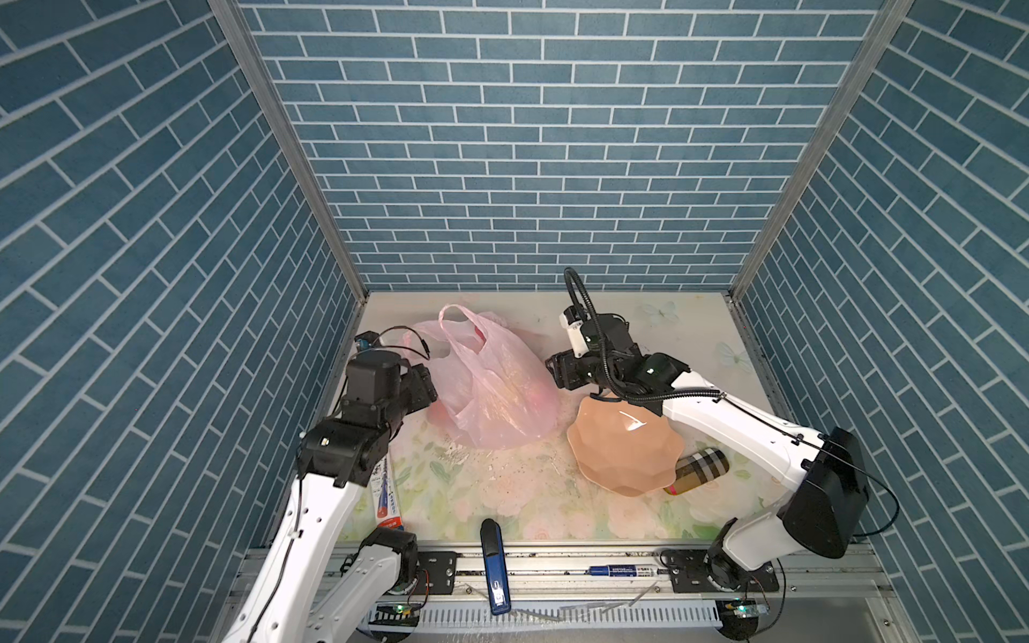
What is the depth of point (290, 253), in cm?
91.5
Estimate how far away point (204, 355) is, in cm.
67.4
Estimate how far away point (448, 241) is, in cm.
112.5
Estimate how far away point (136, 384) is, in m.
0.555
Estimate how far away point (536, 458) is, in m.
0.900
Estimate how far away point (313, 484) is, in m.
0.440
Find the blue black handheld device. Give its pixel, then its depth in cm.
(491, 539), 77.4 cm
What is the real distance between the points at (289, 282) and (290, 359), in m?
0.177
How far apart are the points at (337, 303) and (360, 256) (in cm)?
15.2
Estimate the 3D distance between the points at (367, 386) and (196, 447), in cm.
40.6
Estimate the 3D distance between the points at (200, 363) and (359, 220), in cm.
54.7
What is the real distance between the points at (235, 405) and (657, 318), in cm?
104.5
